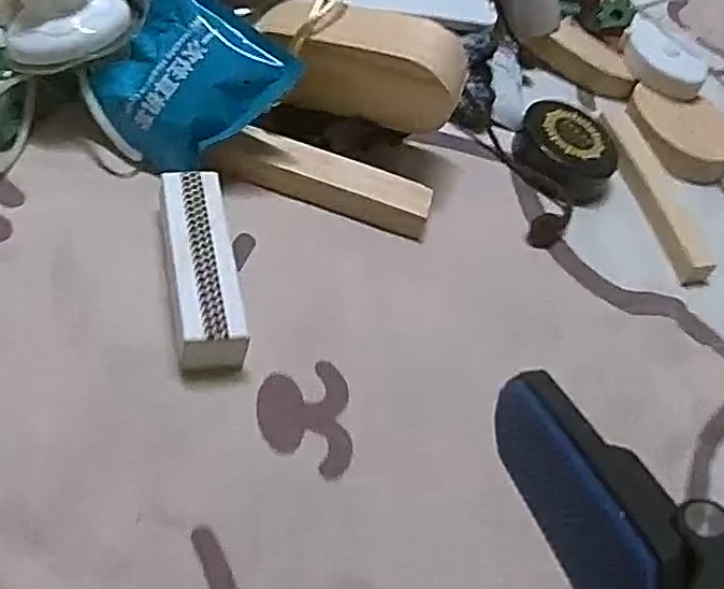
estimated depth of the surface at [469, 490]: 0.193 m.
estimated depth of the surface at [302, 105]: 0.253 m.
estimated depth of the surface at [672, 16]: 0.414 m.
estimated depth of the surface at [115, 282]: 0.203 m.
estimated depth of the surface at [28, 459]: 0.163 m.
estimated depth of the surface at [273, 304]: 0.213 m.
